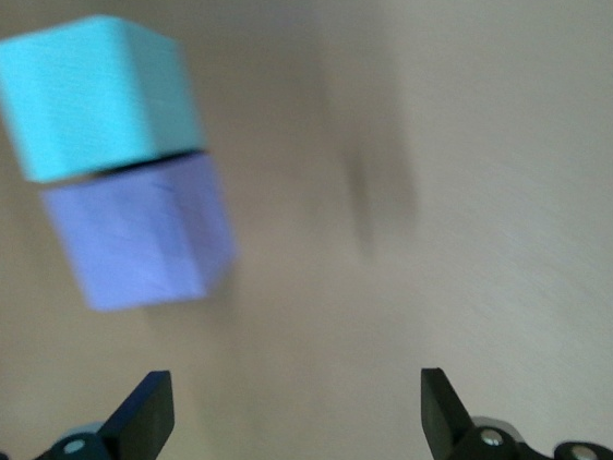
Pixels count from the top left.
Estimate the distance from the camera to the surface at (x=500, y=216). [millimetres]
216 mm
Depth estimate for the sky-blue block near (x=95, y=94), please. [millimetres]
180 mm
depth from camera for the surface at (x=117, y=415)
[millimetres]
121 mm
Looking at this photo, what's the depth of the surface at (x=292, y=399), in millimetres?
277 mm
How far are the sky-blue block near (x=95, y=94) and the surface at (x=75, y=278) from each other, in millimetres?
152 mm
